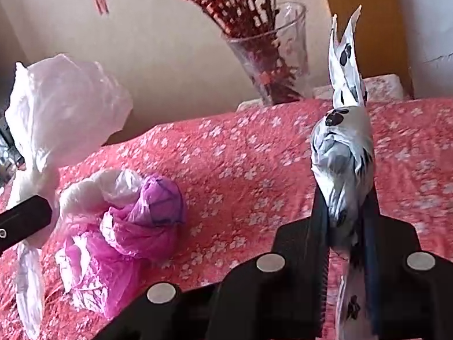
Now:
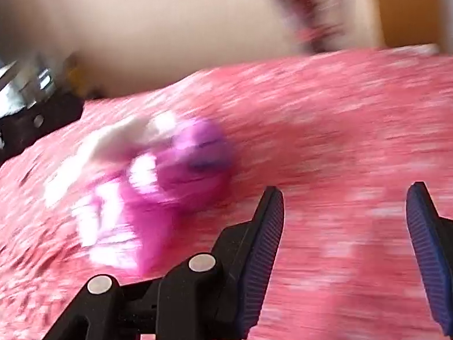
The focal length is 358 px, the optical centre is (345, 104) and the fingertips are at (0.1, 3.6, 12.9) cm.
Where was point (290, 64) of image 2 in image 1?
[239, 117]
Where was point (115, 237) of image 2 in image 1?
[89, 284]
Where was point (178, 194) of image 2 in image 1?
[141, 248]
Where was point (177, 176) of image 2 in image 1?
[139, 231]
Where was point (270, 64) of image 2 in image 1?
[221, 118]
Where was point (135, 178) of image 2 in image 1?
[104, 231]
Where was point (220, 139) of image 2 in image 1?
[174, 196]
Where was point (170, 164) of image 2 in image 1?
[134, 219]
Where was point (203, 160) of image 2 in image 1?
[161, 216]
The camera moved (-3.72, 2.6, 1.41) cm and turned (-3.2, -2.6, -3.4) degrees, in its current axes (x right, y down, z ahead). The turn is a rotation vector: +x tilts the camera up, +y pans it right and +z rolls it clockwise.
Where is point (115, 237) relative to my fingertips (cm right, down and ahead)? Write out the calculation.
Match in image 1: (89, 284)
Lens distortion: too large to triangulate
Estimated depth ≈ 19.6 cm
Right of the camera ≈ -15.8 cm
Down from the camera ≈ 9.1 cm
From the fingertips = (right, down, depth) - fingertips = (-15.8, 9.1, 19.6) - (0.1, 3.6, 12.9) = (-15.9, 5.5, 6.7) cm
If I closed now, would that point be between the fingertips? no
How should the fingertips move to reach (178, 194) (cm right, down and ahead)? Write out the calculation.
Match in image 1: (141, 248)
Lens distortion: too large to triangulate
Estimated depth ≈ 21.6 cm
Right of the camera ≈ -11.2 cm
Down from the camera ≈ 6.1 cm
From the fingertips = (right, down, depth) - fingertips = (-11.2, 6.1, 21.6) - (0.1, 3.6, 12.9) = (-11.3, 2.5, 8.7) cm
If I closed now, would that point be between the fingertips? no
